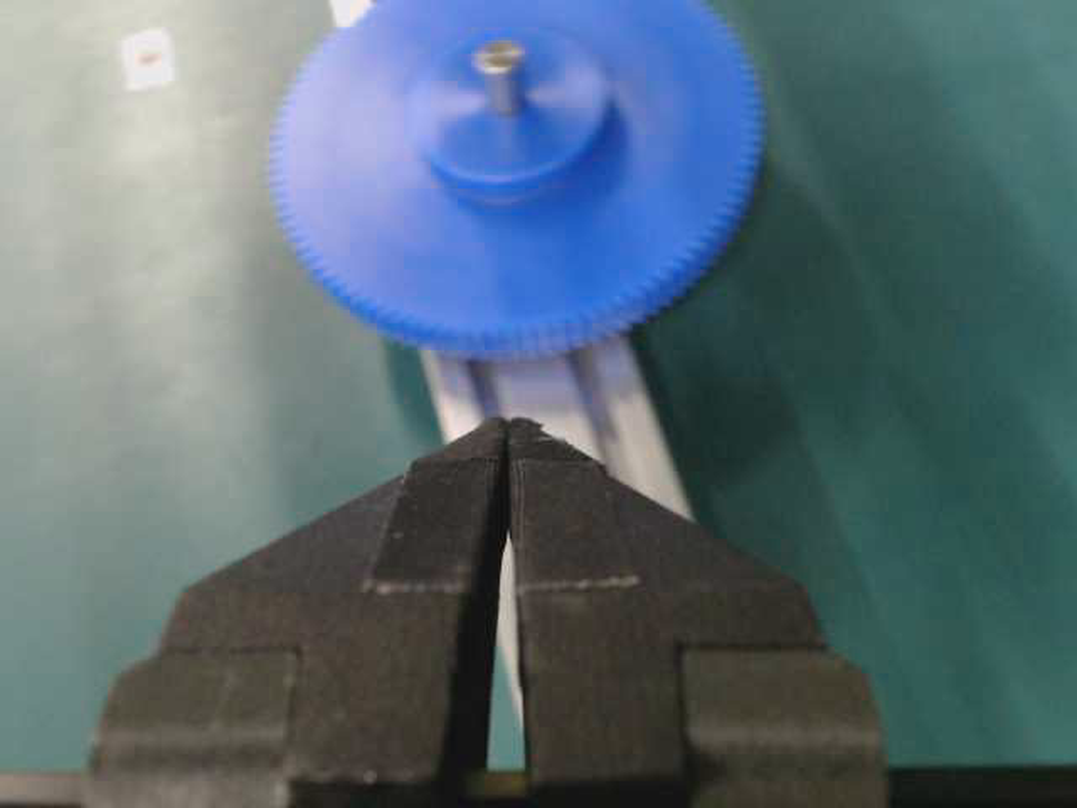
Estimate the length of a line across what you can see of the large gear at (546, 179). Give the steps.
True size: about 14.3 cm
Edges: (271, 179), (753, 179)
Size in pixels = 753 - 271 = 482 px
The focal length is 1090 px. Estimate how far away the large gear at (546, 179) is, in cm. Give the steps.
Depth = focal length * true size / size in pixels = 1090 * 14.3 / 482 = 32.3 cm
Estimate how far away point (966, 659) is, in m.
0.293
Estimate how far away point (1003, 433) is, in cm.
32.0
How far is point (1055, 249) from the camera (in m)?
0.344
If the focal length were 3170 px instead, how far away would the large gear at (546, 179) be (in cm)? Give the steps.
Depth = focal length * true size / size in pixels = 3170 * 14.3 / 482 = 94.0 cm
